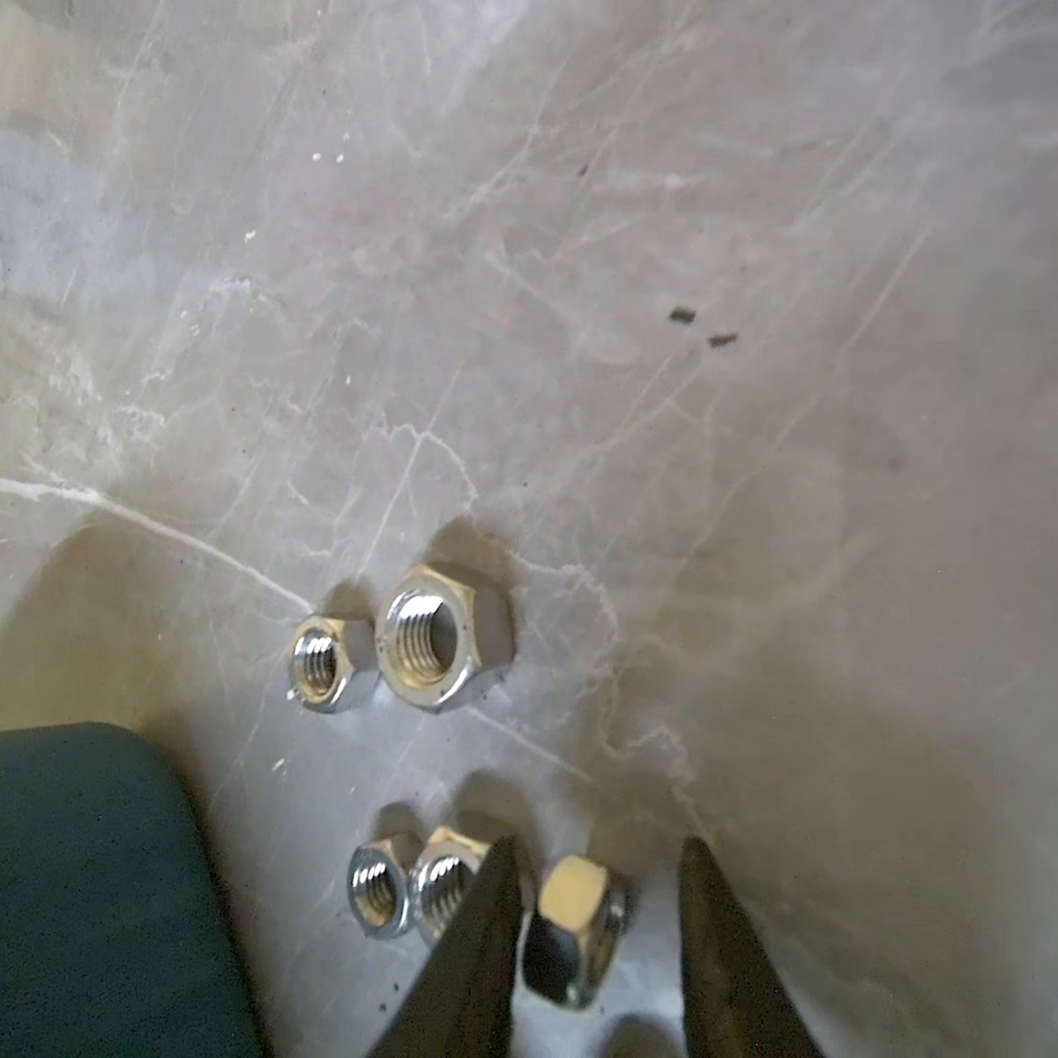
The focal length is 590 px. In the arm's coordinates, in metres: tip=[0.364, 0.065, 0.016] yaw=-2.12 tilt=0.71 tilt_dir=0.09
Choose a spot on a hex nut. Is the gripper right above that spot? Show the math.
Hex nut: at (581, 923)
Going straight down, the gripper lands at: (591, 871)
Gap right in the image ≈ 0.001 m
Gap up in the image ≈ -0.004 m
Image right, in the arm's axes = (cos(yaw), sin(yaw)) = (cos(-2.12), sin(-2.12)) = (-0.522, -0.853)
Image up, in the arm's axes = (-sin(yaw), cos(yaw)) = (0.853, -0.522)
Move = gap right * image right + gap up * image up = 0.001 * (-0.522, -0.853) + (-0.004) * (0.853, -0.522) = (-0.004, 0.001) m
New position = tip + move = (0.364, 0.065) + (-0.004, 0.001) = (0.360, 0.066) m
Length of the move = sqrt((-0.004)^2 + 0.001^2) = 0.004 m
Lined up (within 0.02 m)? 0.004 < 0.02, so yes
